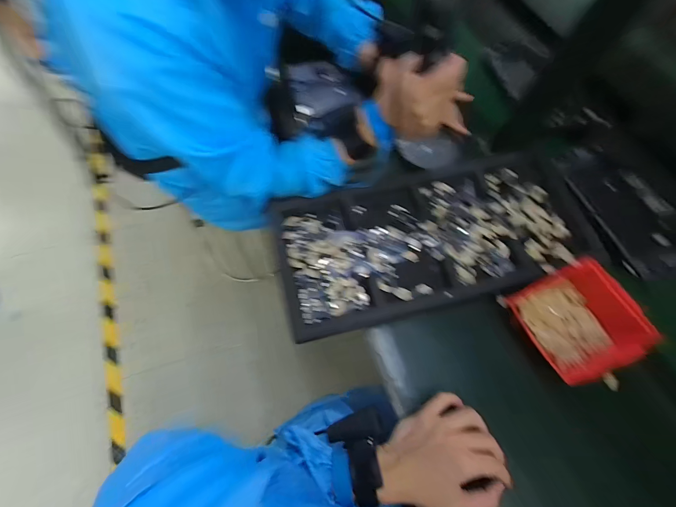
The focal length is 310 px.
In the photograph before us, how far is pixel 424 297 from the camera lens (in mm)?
446

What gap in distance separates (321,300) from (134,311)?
941mm

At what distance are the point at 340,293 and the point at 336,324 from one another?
47 mm

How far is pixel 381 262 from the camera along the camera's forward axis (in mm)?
468

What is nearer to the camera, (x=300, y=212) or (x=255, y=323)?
(x=300, y=212)

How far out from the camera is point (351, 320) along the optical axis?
0.433 m

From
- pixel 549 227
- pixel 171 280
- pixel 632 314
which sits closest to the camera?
pixel 632 314

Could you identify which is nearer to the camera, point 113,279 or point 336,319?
point 336,319

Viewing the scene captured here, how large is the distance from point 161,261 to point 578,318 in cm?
121.4

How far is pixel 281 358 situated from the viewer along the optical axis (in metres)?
1.170

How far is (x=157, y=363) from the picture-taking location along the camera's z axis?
1061 mm

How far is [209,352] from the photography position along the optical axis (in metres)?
1.149

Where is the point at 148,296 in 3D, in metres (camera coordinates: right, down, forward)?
(-0.680, 0.155, 1.095)

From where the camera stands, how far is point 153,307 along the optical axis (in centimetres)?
109.3

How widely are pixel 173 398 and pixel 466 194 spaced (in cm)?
113.0

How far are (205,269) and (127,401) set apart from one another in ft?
1.622

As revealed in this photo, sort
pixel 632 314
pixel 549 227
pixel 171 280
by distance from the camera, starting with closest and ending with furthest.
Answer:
pixel 632 314
pixel 549 227
pixel 171 280

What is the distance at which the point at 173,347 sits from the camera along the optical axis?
1.098 meters

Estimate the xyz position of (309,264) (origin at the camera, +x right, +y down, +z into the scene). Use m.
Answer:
(-0.042, 0.016, 0.453)

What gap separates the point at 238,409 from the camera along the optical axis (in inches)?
44.20

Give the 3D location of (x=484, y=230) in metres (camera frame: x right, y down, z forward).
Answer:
(0.225, -0.035, 0.469)

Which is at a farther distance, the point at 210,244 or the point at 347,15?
the point at 210,244

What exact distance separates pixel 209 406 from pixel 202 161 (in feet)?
3.223
